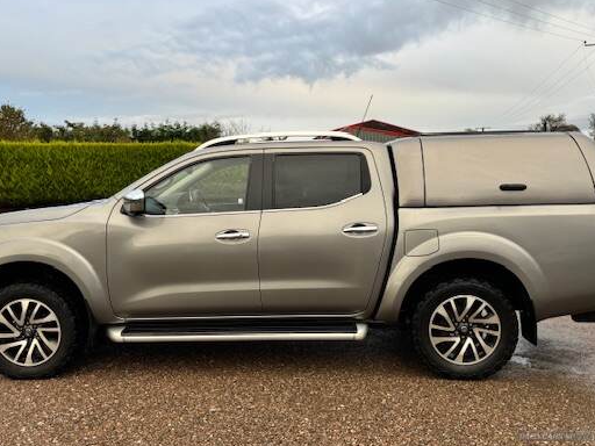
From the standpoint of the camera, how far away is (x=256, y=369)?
457 centimetres

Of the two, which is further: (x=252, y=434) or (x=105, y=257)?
(x=105, y=257)

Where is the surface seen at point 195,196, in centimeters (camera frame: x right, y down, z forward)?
(-78, -20, 440)

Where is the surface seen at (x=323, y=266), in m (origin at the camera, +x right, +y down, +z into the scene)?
(0.19, 0.32, 4.21)

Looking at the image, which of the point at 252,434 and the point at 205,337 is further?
the point at 205,337

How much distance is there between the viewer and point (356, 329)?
165 inches

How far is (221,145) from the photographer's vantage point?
4657mm

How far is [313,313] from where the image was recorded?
432cm

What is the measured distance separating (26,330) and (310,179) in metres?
2.42

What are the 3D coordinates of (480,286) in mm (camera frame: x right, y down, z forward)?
(1329, 460, 4208)

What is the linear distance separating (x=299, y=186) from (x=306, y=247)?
0.50 m

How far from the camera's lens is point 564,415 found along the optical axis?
374 cm

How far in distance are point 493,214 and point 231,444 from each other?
2.40 metres

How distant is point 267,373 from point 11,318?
1.97m

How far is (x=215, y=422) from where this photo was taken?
3.63 m

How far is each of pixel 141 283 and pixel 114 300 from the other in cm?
24

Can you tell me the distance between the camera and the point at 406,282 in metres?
4.20

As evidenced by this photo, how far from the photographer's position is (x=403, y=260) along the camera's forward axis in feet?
13.8

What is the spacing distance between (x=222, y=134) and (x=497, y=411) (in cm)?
1947

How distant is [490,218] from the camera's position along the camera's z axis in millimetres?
4180

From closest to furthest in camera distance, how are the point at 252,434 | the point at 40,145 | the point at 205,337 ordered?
the point at 252,434 < the point at 205,337 < the point at 40,145

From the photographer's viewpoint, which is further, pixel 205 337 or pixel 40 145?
pixel 40 145

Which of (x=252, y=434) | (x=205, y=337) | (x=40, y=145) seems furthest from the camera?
(x=40, y=145)
